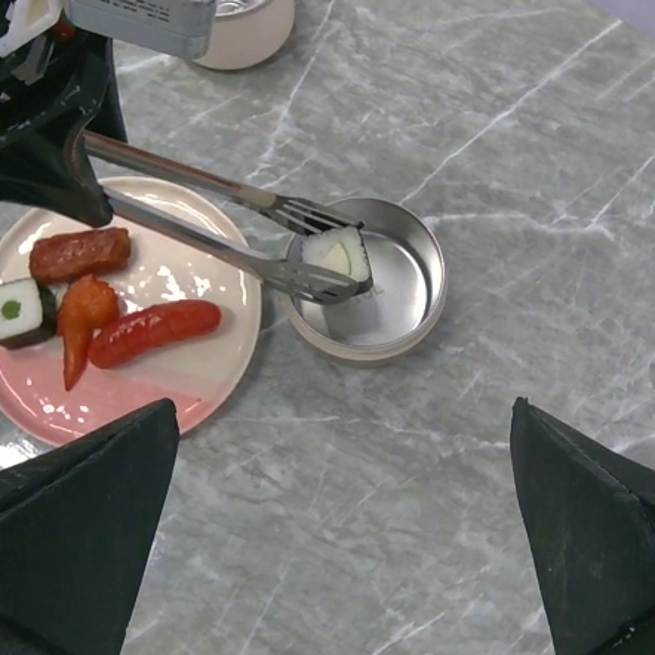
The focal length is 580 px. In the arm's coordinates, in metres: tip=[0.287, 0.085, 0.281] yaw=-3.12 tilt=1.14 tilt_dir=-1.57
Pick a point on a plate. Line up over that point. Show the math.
Plate: at (196, 372)
Spot straight below the gripper: (343, 471)
Error right in the image ≈ -0.107 m
Error up in the image ≈ 0.067 m
Image right, in the arm's axes = (cos(yaw), sin(yaw)) = (cos(-3.12), sin(-3.12)) = (-1.000, -0.022)
Image up, in the arm's axes = (-sin(yaw), cos(yaw)) = (0.022, -1.000)
Move = error right · image right + error up · image up = -0.107 · (-1.000, -0.022) + 0.067 · (0.022, -1.000) = (0.108, -0.065) m
Goal = tip + move = (0.287, 0.085) + (0.108, -0.065) = (0.395, 0.020) m
Length of the move = √(0.108² + (-0.065)²) = 0.126 m
Already lined up (within 0.02 m)? 0.126 ≥ 0.02, so no
